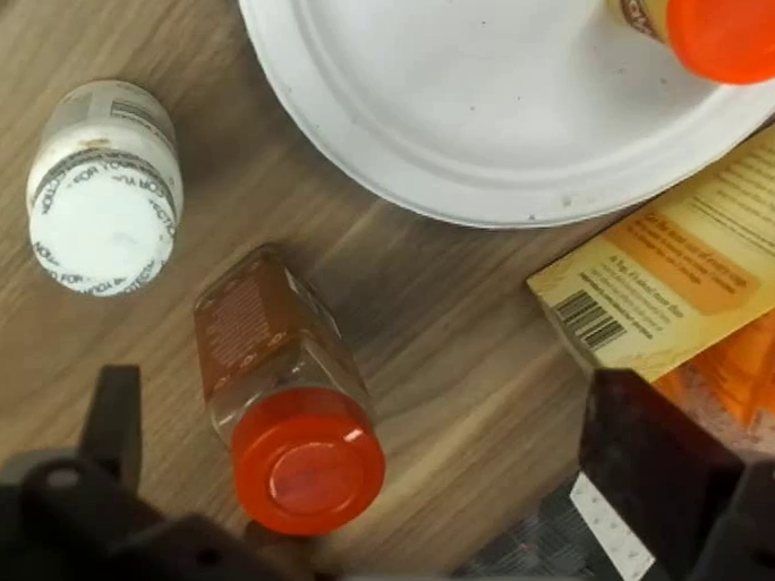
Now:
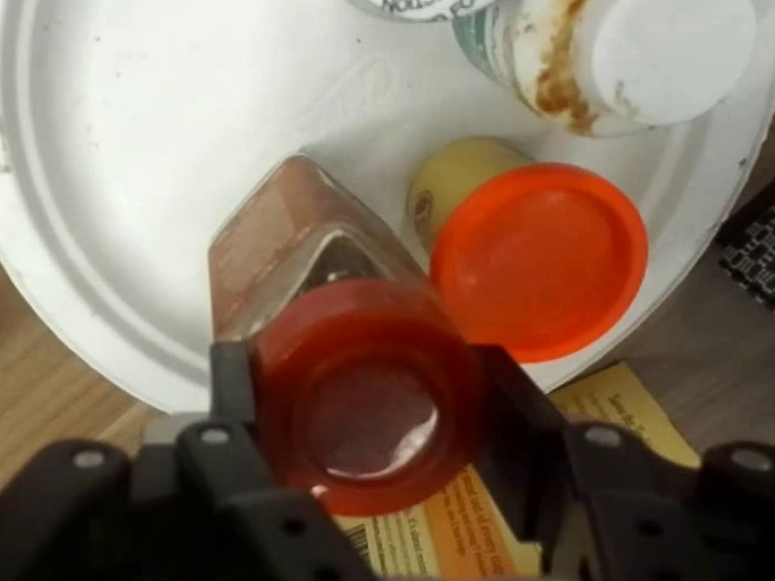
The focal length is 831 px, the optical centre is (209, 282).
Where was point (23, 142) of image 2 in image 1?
out of view
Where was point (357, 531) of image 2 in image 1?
[578, 297]
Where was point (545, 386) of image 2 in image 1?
[731, 143]
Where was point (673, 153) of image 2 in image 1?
out of view
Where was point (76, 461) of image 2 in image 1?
on the gripper
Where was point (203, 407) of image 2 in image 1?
[444, 200]
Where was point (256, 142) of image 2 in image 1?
out of view
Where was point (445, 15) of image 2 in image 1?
out of view
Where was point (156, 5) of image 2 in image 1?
out of view
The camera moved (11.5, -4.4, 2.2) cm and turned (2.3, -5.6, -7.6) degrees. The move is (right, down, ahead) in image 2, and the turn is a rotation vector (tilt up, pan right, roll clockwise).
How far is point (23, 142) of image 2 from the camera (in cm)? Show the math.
Same point in image 1: out of view, so can't triangulate
Depth by eye ≈ 23.7 cm
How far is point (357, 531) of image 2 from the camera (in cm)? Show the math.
Same point in image 1: (578, 297)
Lens distortion: small
Corrected for the turn = (578, 297) rotated by (-2.3, 5.6, 7.6) degrees = (673, 389)
Shift in x = 673 - 357 = 316 px
Pixels from centre = 673 - 209 = 464 px
Depth = (focal length * move right - pixels from centre * move ahead) / shift = (831 * 11.5 - 464 * 2.2) / 316 = (9556.5 - 1020.8) / 316 = 8535.7 / 316 = 27.0 cm
